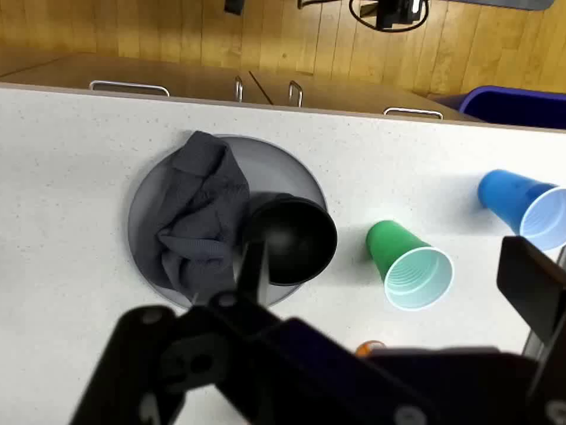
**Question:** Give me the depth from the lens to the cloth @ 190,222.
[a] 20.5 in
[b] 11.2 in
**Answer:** a

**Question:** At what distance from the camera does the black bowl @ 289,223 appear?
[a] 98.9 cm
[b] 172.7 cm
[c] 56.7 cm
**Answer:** c

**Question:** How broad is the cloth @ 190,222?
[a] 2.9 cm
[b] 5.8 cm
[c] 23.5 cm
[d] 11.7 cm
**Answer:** d

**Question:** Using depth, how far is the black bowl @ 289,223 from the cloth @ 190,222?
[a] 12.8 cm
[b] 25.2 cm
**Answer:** a

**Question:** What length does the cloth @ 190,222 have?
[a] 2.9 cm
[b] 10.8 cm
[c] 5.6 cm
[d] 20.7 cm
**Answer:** d

